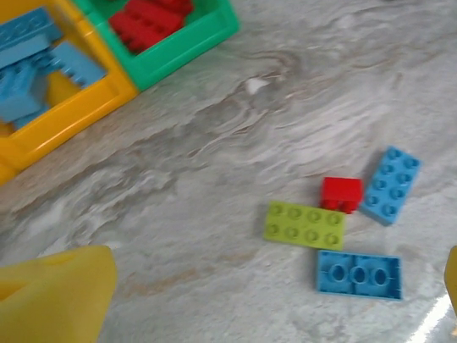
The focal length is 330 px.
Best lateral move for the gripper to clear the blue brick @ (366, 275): left.
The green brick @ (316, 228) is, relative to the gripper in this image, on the right.
